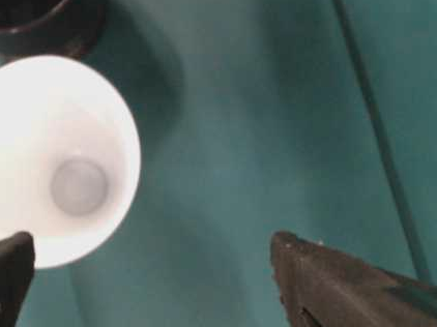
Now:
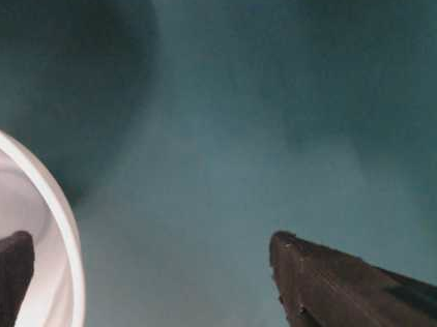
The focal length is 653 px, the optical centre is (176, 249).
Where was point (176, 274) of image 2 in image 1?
[187, 240]
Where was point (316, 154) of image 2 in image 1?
[282, 167]
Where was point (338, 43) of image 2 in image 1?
[297, 101]
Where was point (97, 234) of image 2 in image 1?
[137, 210]
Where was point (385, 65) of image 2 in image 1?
[326, 115]
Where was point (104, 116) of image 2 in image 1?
[149, 135]
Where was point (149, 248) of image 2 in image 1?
[170, 222]
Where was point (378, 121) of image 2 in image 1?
[322, 149]
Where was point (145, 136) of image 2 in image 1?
[174, 148]
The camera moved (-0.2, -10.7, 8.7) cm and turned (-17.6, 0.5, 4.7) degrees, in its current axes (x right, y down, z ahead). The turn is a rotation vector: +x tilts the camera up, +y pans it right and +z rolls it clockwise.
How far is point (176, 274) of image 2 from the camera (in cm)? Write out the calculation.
Same point in image 1: (187, 240)
Lens distortion: small
With the camera's turn undone = (187, 240) rotated by (17.6, -0.5, -4.7) degrees = (172, 31)
Disparity in y = 31 - 274 = -243 px
Pixels from centre = 31 - 249 = -218 px
Depth = (focal length · move down - pixels from centre · move ahead) / disparity = (653 · (-10.7) - (-218) · 8.7) / (-243) = (-6987.1 - (-1896.6)) / (-243) = -5090.5 / (-243) = 20.9 cm
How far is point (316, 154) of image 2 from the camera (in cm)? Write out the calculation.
Same point in image 1: (282, 167)
Lens distortion: small
With the camera's turn undone = (282, 167) rotated by (17.6, -0.5, -4.7) degrees = (269, -61)
Disparity in y = -61 - 154 = -215 px
Pixels from centre = -61 - 249 = -310 px
Depth = (focal length · move down - pixels from centre · move ahead) / disparity = (653 · (-10.7) - (-310) · 8.7) / (-215) = (-6987.1 - (-2697)) / (-215) = -4290.1 / (-215) = 20.0 cm
